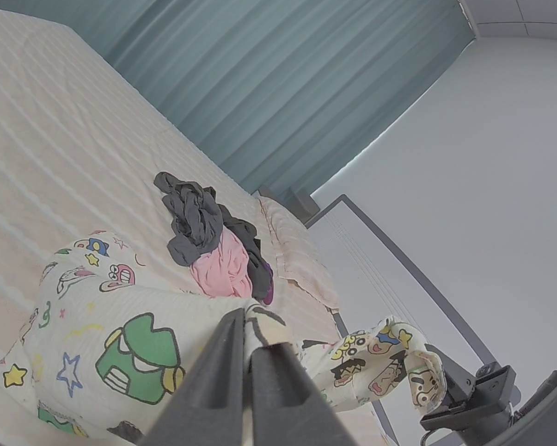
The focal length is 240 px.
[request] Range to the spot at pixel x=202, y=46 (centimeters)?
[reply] 120.2
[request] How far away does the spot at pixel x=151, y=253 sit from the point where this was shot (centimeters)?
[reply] 45.4
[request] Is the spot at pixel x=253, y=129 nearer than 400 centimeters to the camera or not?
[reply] yes
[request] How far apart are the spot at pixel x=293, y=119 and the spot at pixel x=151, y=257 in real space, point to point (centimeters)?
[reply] 147.0
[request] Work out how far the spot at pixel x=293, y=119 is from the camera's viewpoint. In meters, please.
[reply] 1.614
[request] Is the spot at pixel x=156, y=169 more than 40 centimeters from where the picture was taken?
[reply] yes
